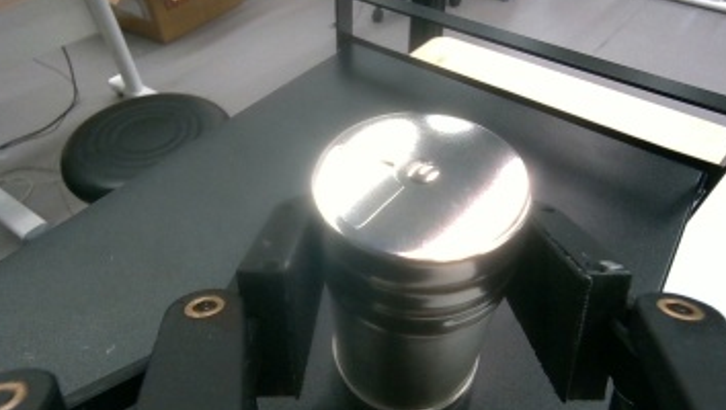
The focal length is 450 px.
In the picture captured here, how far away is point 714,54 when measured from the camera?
190.6 cm

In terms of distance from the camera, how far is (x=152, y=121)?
2.952 ft

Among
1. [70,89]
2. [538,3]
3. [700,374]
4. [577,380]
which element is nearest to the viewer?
[700,374]

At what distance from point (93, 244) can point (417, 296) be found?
0.490 feet

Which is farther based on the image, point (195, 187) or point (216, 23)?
point (216, 23)

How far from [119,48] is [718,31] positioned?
2.54m

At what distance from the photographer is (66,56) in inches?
75.92

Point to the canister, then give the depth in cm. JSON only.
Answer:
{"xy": [417, 267], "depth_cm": 6.1}

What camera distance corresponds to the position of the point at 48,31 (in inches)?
52.87

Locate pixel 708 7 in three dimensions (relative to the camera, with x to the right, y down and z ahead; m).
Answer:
(1.729, -0.991, 2.210)

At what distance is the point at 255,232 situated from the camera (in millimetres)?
172

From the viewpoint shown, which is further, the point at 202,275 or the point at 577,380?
the point at 202,275

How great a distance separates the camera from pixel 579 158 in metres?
0.20

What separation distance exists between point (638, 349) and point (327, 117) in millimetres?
182

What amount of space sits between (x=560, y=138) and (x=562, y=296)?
158 mm

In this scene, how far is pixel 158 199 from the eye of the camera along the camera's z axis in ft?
0.60

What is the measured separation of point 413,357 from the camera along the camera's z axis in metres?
0.08

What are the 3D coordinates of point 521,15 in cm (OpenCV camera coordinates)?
(77.0, -91.9, 215.9)
